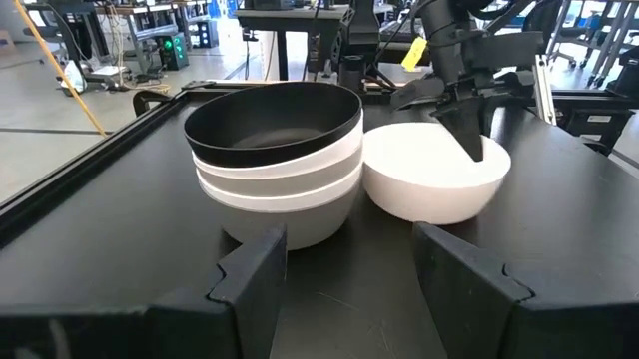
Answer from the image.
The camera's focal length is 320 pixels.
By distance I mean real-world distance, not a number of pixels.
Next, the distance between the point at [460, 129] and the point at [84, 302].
Roughly 40.5 cm in a straight line.

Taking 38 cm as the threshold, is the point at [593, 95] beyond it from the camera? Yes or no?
Yes

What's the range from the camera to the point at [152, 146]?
The camera is 50.6 cm from the point at [152, 146].

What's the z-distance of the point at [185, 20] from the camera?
475.6 cm.

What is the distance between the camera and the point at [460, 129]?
The point at [460, 129] sits about 37.6 cm away.

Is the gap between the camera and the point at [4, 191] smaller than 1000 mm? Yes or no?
No

